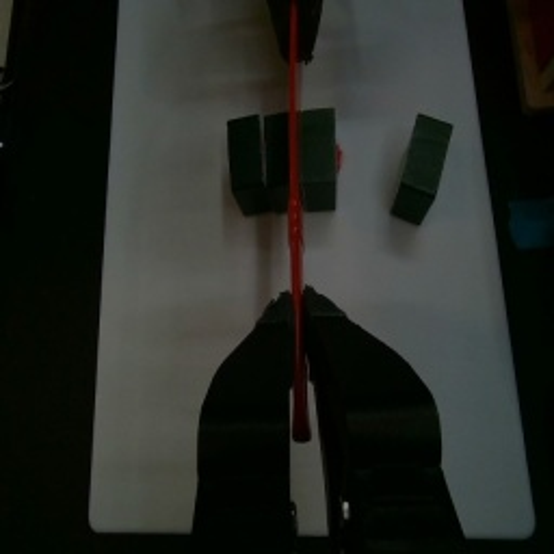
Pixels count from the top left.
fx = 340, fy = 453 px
Q1. i need the depth for the spot at x=167, y=74
A1. ~10.3in.

Q2. What's the distance to the spot at x=323, y=334 from the camera position?
A2. ~4.0in.

Q3. At what distance from the camera does the spot at x=468, y=401 appear?
A3. ~7.4in.

Q4. Does the spot at x=74, y=401 fall at a range of less than 6in from the camera? Yes or no?
A4. No.

Q5. Estimate the distance between the camera and the spot at x=390, y=37.
A5. ~9.4in.

Q6. So how far is the spot at x=401, y=455 from the spot at x=323, y=334?
A6. ~1.5in.

Q7. depth from camera for the spot at x=516, y=403
A7. ~7.2in.

Q8. What is the Euclidean distance between the spot at x=516, y=403 and the spot at x=167, y=74?
A8. ~11.2in.

